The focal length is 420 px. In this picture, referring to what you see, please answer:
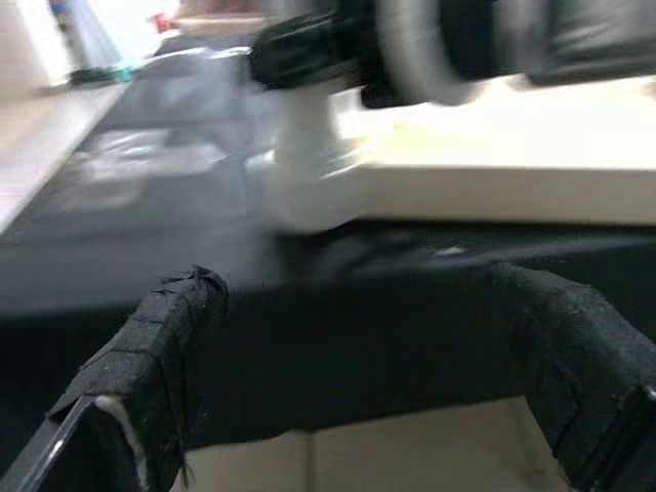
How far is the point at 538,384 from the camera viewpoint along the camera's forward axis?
3.14 inches

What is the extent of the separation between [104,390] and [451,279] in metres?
0.162

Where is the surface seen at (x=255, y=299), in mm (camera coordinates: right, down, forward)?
(-33, 23, 185)

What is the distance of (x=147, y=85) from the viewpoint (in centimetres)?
50.4

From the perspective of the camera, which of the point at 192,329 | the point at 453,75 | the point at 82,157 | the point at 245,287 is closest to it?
the point at 192,329

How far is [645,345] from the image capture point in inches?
2.56

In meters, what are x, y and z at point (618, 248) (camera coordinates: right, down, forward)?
(0.146, 0.000, 0.206)

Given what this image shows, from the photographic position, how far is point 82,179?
0.964ft

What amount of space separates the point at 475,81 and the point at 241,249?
137mm

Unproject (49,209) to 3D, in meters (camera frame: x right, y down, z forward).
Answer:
(-0.175, -0.025, 0.258)

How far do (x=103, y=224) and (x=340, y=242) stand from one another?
0.143m

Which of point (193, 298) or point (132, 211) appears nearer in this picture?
point (193, 298)

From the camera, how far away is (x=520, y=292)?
88 millimetres

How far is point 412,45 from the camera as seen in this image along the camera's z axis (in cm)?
13.3

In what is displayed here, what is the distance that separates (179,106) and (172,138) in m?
0.093

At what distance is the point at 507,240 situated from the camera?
21.5 cm

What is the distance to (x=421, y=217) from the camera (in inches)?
9.14

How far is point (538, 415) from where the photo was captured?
7.9 centimetres

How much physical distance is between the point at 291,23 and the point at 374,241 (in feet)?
0.364

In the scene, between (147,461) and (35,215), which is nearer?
(147,461)

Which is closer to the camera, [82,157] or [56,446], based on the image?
[56,446]

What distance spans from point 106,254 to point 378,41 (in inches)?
6.81

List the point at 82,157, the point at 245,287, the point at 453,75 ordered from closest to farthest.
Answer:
the point at 453,75 < the point at 245,287 < the point at 82,157
